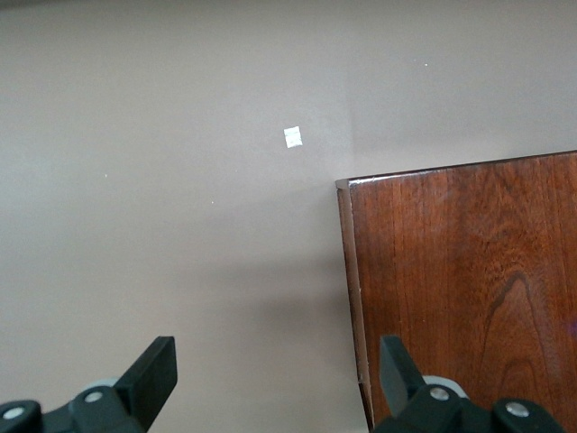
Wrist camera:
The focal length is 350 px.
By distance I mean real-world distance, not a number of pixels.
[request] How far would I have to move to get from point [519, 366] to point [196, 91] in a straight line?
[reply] 54.9 cm
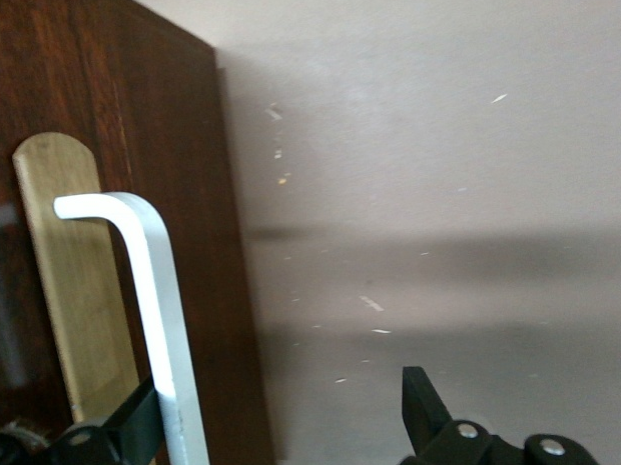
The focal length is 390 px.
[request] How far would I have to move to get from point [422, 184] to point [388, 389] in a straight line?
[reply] 14.4 cm
